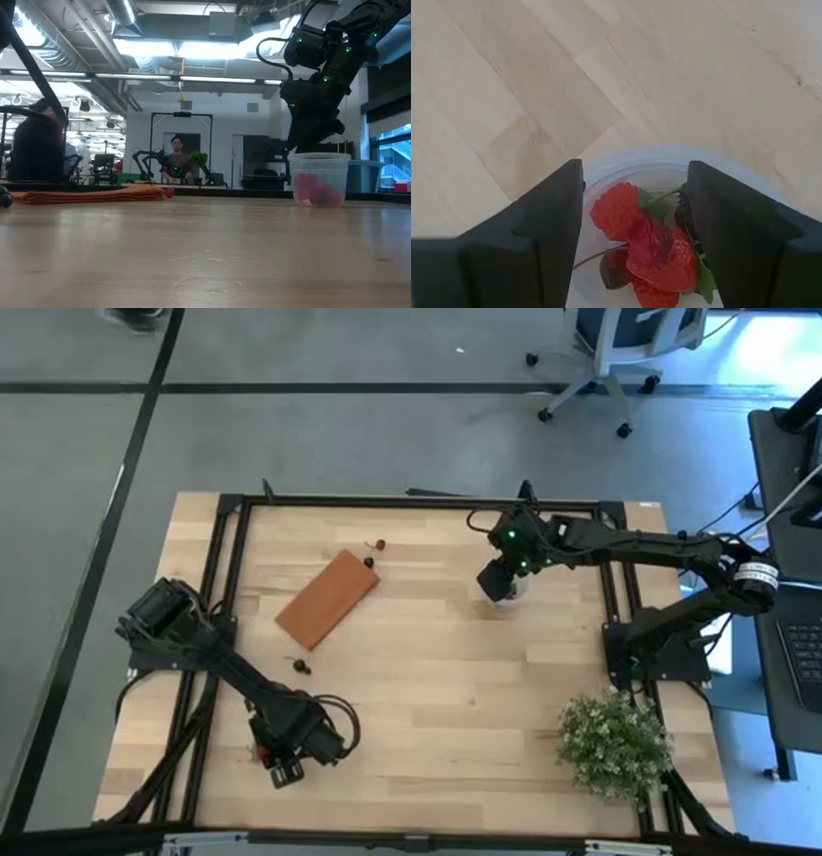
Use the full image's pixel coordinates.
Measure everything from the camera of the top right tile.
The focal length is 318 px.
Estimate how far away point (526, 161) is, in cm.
21.1
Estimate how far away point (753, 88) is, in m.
0.20
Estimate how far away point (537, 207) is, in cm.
7.0
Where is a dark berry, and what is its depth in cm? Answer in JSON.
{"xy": [613, 268], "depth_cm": 17.7}
